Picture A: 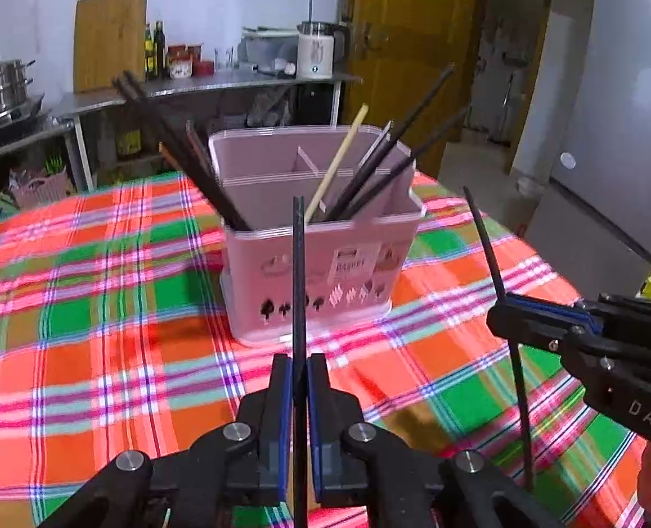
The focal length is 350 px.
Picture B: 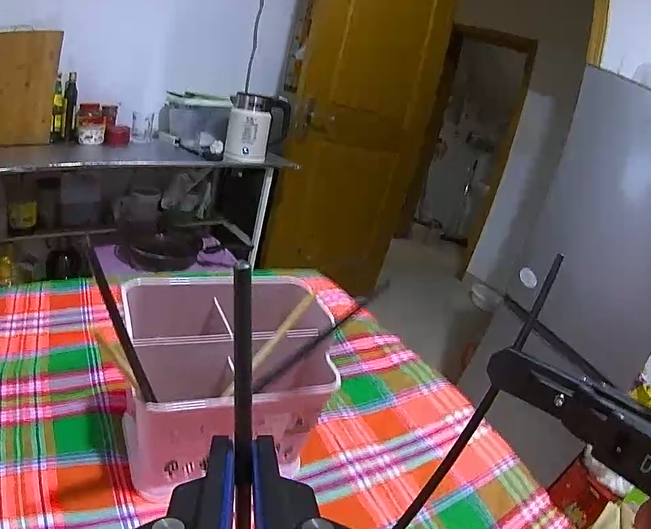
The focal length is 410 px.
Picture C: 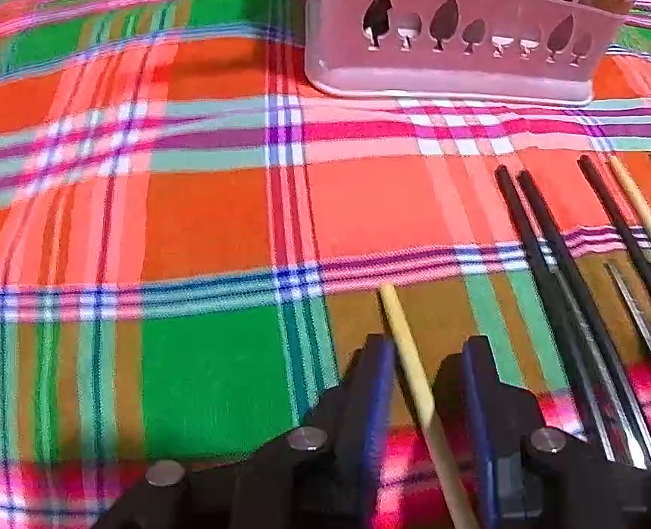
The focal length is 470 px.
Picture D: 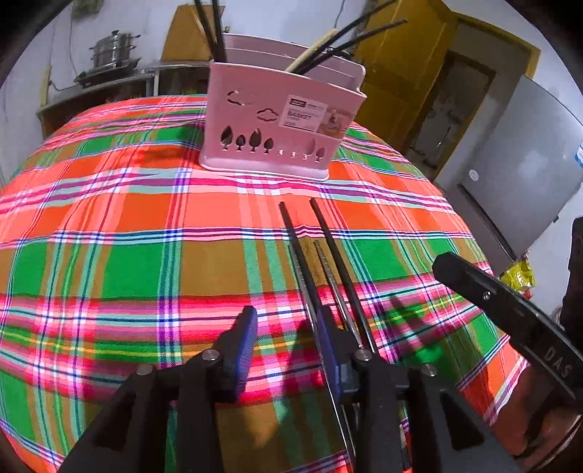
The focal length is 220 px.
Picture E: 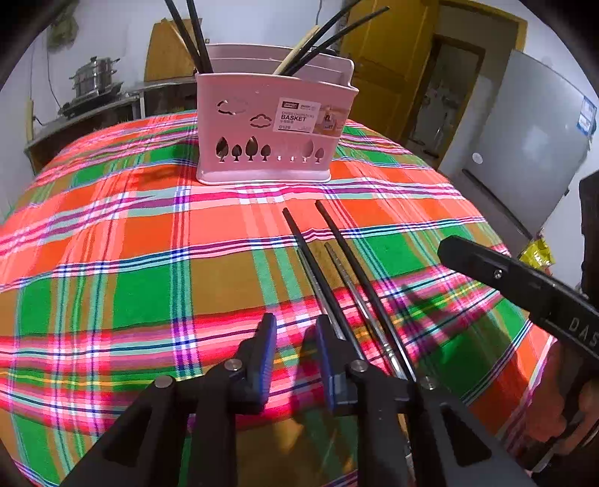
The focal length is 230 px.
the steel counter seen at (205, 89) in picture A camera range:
1.018 m.
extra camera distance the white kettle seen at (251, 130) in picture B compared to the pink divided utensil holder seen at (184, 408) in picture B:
1.098 m.
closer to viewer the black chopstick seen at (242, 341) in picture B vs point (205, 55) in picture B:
The black chopstick seen at (242, 341) in picture B.
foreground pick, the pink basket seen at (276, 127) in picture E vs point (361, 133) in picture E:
The pink basket seen at (276, 127) in picture E.
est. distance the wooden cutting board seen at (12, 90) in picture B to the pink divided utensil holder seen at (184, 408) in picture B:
1.468 m.
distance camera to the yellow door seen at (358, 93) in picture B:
1.656 m.
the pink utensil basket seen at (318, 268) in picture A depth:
0.244 m.
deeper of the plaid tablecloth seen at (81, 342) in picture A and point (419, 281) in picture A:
Point (419, 281) in picture A.
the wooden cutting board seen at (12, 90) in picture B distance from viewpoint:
1.047 m.
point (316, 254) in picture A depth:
0.232 m.
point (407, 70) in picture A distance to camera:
1.514 m.
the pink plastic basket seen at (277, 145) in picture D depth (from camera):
0.202 m.
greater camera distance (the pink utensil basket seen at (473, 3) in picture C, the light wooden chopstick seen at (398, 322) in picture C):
The pink utensil basket.
